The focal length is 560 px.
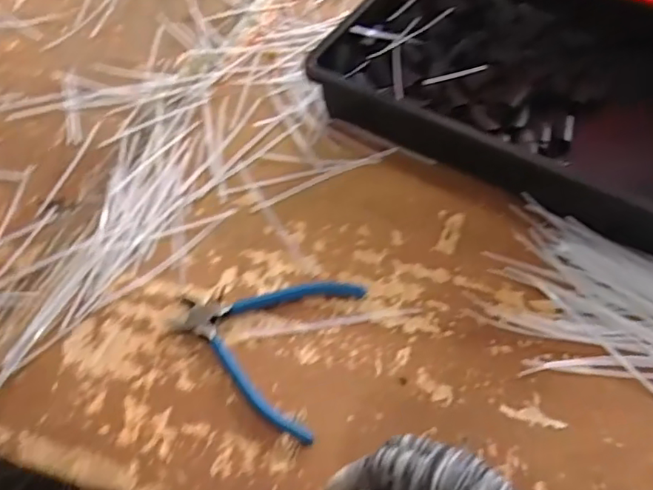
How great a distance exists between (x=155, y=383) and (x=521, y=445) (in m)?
0.26

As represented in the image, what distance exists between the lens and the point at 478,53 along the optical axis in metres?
0.52

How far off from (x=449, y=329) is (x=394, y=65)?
0.25 meters

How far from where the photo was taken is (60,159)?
0.54 meters

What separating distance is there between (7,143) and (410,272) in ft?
1.34

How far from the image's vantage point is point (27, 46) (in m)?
0.64

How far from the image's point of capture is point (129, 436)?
400mm

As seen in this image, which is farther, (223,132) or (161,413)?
(223,132)

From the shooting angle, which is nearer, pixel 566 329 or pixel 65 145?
pixel 566 329

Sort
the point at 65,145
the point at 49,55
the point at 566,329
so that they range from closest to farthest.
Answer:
1. the point at 566,329
2. the point at 65,145
3. the point at 49,55

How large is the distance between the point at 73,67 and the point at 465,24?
1.362 ft

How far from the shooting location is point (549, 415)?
38.1cm

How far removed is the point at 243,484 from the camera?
37.7 centimetres

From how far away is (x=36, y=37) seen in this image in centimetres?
64.5

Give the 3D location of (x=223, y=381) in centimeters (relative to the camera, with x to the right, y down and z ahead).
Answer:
(-7.5, 10.0, 41.4)

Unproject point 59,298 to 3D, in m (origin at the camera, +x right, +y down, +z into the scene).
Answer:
(-0.211, 0.042, 0.456)

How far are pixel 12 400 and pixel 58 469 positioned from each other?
67mm

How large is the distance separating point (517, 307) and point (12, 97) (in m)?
0.54

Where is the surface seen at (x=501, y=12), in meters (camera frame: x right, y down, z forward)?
(0.179, -0.238, 0.556)

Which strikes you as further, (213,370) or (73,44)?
(73,44)

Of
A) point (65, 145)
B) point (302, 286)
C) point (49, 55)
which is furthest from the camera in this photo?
point (49, 55)

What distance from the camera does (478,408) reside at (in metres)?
0.39

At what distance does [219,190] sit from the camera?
50.9cm
